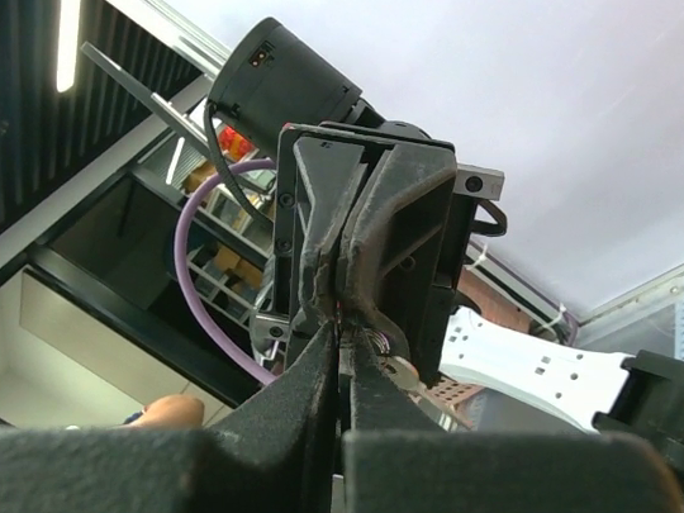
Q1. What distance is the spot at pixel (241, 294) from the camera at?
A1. 4.503 m

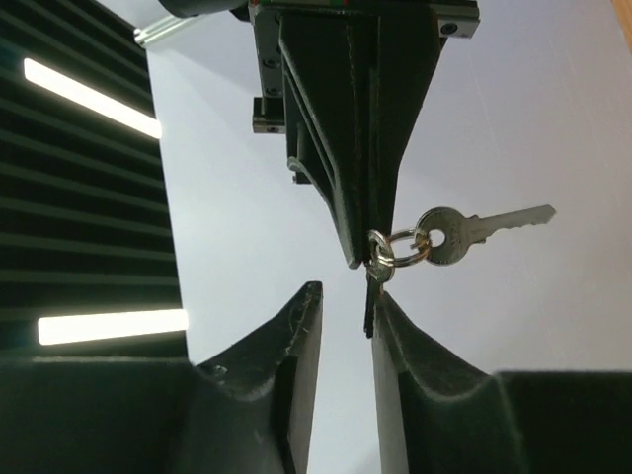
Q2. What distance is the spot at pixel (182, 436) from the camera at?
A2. 0.040 m

